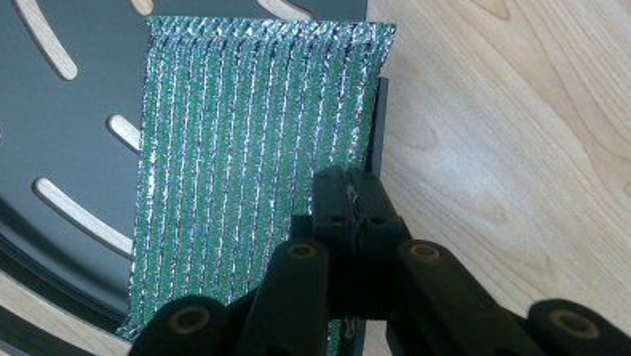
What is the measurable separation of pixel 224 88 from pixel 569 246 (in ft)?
0.57

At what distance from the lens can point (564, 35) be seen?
160mm

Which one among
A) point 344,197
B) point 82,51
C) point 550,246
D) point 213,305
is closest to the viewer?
point 213,305

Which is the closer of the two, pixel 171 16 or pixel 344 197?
pixel 344 197

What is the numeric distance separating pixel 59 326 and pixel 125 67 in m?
0.12

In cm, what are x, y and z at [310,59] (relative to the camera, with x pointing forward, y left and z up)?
(11.8, 0.2, 4.0)

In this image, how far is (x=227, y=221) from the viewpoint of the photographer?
129mm

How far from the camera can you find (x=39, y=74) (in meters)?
0.14

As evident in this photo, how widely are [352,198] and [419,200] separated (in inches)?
3.00

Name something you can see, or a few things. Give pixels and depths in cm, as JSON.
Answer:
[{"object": "dark tray", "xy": [66, 134], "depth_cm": 14.0}]

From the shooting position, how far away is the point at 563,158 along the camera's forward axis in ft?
0.54

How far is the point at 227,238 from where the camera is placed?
12.9 centimetres

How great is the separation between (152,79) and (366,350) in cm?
14.8

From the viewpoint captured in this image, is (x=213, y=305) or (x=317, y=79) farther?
(x=317, y=79)

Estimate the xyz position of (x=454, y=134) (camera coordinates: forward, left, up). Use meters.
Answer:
(0.158, -0.063, 0.019)

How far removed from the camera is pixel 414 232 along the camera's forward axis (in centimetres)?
16.0

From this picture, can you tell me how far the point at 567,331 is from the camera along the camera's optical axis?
5.5 cm

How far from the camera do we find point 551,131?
163mm
